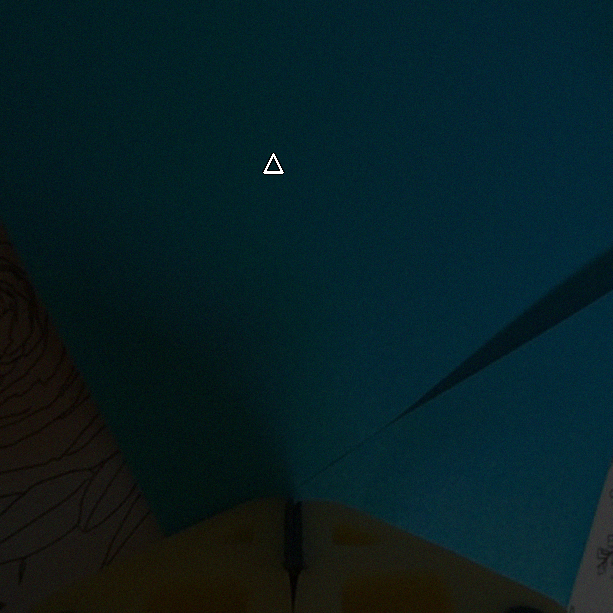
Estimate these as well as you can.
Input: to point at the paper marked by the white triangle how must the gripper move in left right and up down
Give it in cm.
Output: That's 0.2 cm to the left and 4.9 cm up.
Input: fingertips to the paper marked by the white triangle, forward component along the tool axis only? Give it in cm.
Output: The paper marked by the white triangle is 1.3 cm ahead.
